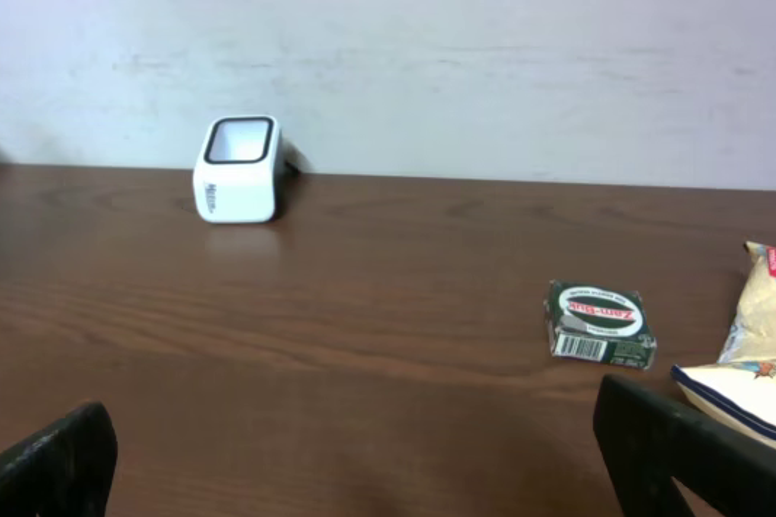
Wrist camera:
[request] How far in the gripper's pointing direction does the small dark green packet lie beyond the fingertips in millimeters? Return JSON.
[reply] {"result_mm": 216}
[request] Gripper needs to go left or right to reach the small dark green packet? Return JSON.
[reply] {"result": "right"}
